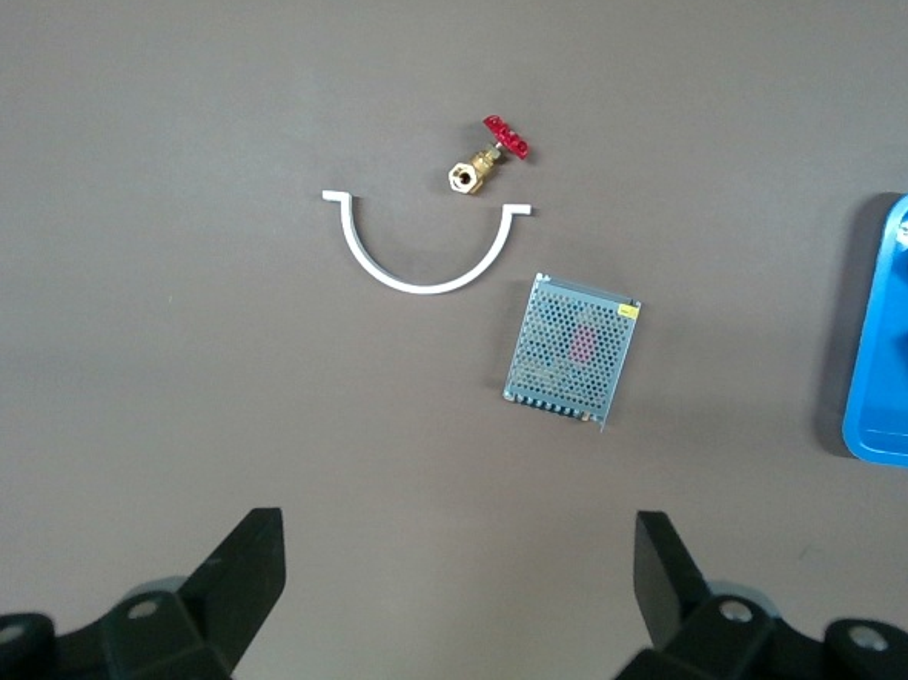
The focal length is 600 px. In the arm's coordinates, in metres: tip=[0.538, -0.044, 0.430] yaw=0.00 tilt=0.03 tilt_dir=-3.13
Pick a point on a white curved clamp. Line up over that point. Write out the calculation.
White curved clamp: at (423, 289)
Where the gripper would land: (498, 341)
Offset right in the image ≈ -0.070 m
Offset up in the image ≈ 0.055 m
Image right, in the arm's axes = (cos(yaw), sin(yaw)) = (cos(0.00), sin(0.00)) = (1.000, 0.000)
Image up, in the arm's axes = (-sin(yaw), cos(yaw)) = (0.000, 1.000)
Move = offset right × image right + offset up × image up = -0.070 × (1.000, 0.000) + 0.055 × (0.000, 1.000) = (-0.070, 0.055) m
Goal = tip + move = (0.538, -0.044) + (-0.070, 0.055) = (0.468, 0.011) m
Length of the move = √((-0.070)² + 0.055²) = 0.089 m
Lined up before moving (within 0.02 m)? 0.089 ≥ 0.02, so no
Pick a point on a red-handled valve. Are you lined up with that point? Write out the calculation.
Red-handled valve: at (489, 155)
Where the gripper would land: (498, 341)
Offset right in the image ≈ -0.005 m
Offset up in the image ≈ 0.177 m
Image right, in the arm's axes = (cos(yaw), sin(yaw)) = (cos(0.00), sin(0.00)) = (1.000, 0.000)
Image up, in the arm's axes = (-sin(yaw), cos(yaw)) = (0.000, 1.000)
Move = offset right × image right + offset up × image up = -0.005 × (1.000, 0.000) + 0.177 × (0.000, 1.000) = (-0.005, 0.177) m
Goal = tip + move = (0.538, -0.044) + (-0.005, 0.177) = (0.533, 0.133) m
Length of the move = √((-0.005)² + 0.177²) = 0.177 m
Lined up (within 0.02 m)? 0.177 ≥ 0.02, so no
